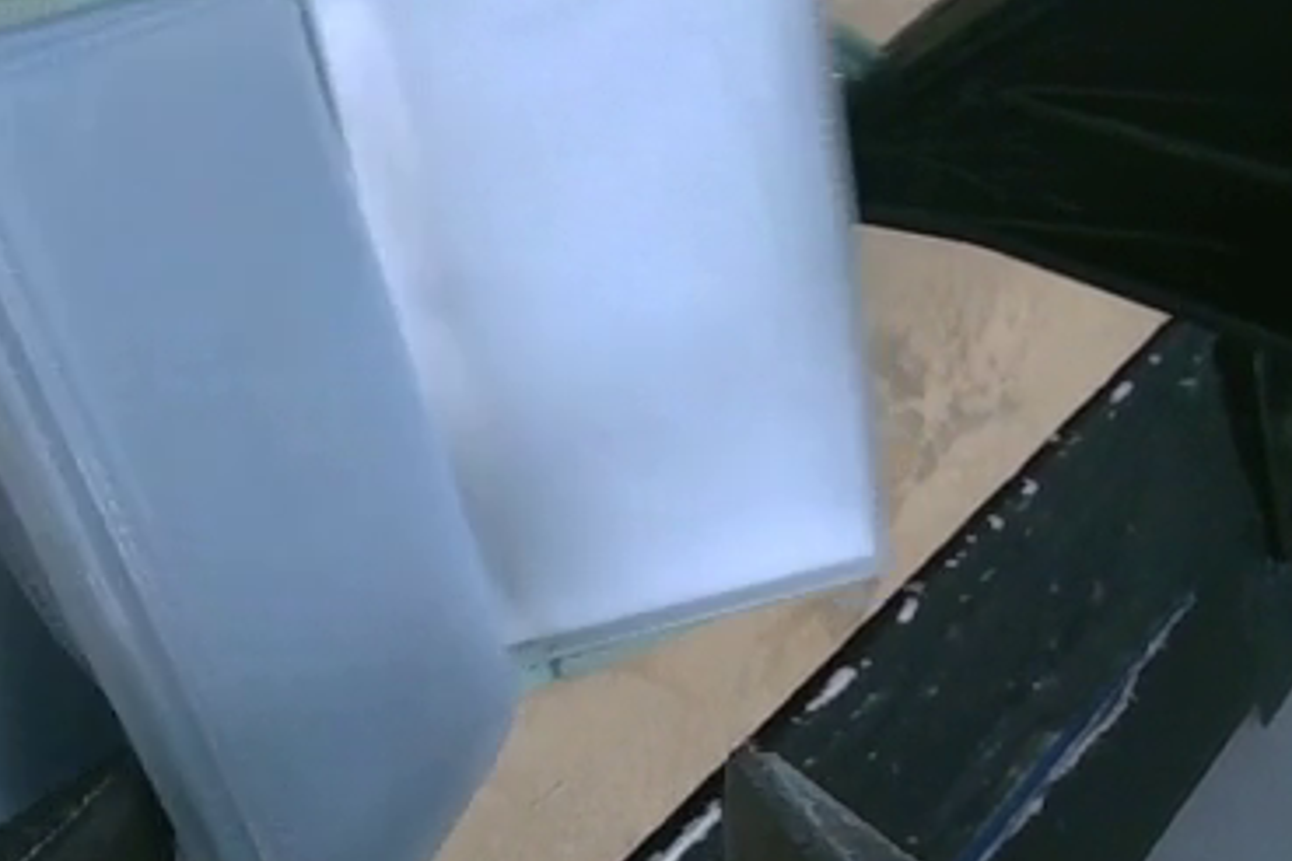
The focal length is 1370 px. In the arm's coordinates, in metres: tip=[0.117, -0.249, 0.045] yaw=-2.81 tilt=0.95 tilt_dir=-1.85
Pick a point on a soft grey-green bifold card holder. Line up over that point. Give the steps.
Soft grey-green bifold card holder: at (229, 351)
Where the gripper would land: (395, 760)
Gap right in the picture ≈ -0.020 m
Gap up in the picture ≈ 0.045 m
Picture right, in the arm's axes = (cos(yaw), sin(yaw)) = (cos(-2.81), sin(-2.81)) = (-0.946, -0.326)
Picture up, in the arm's axes = (-sin(yaw), cos(yaw)) = (0.326, -0.946)
Move = gap right × picture right + gap up × picture up = -0.020 × (-0.946, -0.326) + 0.045 × (0.326, -0.946) = (0.034, -0.036) m
New position = tip + move = (0.117, -0.249) + (0.034, -0.036) = (0.151, -0.285) m
Length of the move = √(0.034² + (-0.036)²) = 0.050 m
Lined up already (within 0.02 m)? 0.050 ≥ 0.02, so no
